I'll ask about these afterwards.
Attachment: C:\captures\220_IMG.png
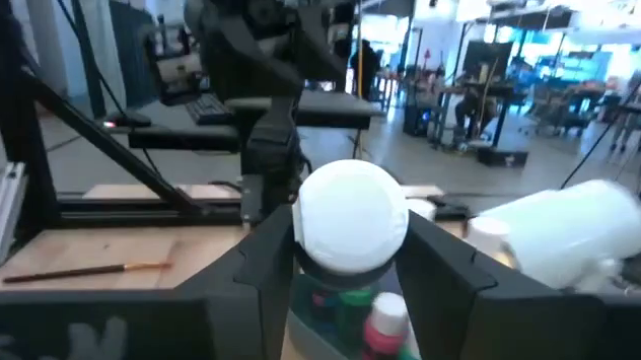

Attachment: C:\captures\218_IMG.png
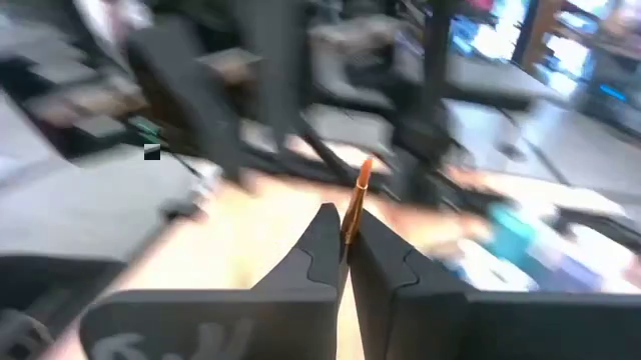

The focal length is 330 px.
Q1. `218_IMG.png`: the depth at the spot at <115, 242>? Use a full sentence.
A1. Measured from the camera, the spot at <115, 242> is 1.56 m away.

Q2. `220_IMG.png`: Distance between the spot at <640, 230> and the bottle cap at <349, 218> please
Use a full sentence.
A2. From the spot at <640, 230> to the bottle cap at <349, 218> it is 0.41 m.

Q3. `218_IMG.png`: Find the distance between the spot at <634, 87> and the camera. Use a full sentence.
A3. Looking through the camera, the spot at <634, 87> is about 3.66 m away.

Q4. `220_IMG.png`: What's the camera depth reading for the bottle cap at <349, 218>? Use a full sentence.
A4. Along the camera's viewing axis, the bottle cap at <349, 218> is 0.09 m out.

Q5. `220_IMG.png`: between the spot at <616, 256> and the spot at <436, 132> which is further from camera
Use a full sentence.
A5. From the camera's viewpoint, the farther of the spot at <616, 256> and the spot at <436, 132> is the spot at <436, 132>.

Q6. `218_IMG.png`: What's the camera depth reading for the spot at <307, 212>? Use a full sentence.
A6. The distance between the lens and the spot at <307, 212> is 0.54 m.

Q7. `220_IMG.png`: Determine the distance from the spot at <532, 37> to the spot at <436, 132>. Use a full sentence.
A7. The spot at <532, 37> and the spot at <436, 132> sit about 1.69 m from each other.

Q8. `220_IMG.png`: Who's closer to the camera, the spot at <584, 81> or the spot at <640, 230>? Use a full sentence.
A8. Weighing the spot at <584, 81> against the spot at <640, 230> for camera distance, the nearer is the spot at <640, 230>.

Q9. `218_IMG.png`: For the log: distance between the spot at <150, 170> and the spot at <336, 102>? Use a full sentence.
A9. The straight-line distance between the spot at <150, 170> and the spot at <336, 102> is 1.69 m.

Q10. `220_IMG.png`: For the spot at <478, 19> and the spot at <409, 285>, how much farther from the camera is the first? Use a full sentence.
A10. From the viewpoint, the spot at <478, 19> is farther than the spot at <409, 285> by approximately 4.41 m.

